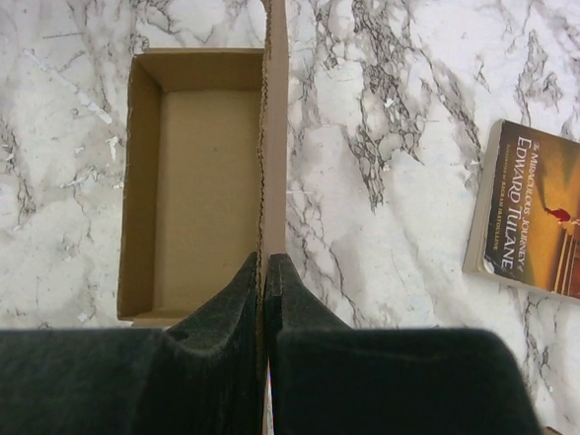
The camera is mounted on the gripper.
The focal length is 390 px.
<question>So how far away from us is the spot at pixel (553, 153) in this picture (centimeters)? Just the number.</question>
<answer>31.3</answer>
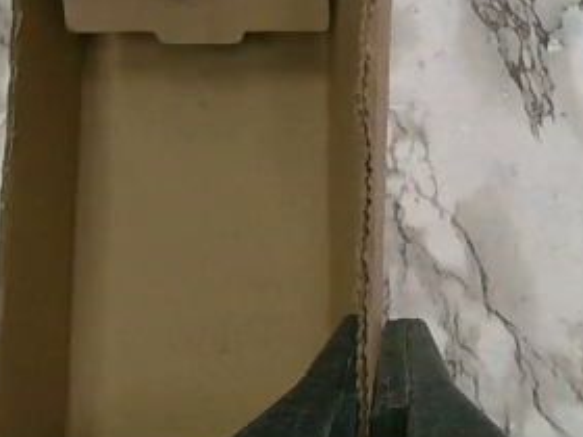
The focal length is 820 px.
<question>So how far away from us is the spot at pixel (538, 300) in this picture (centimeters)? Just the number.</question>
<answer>28.9</answer>
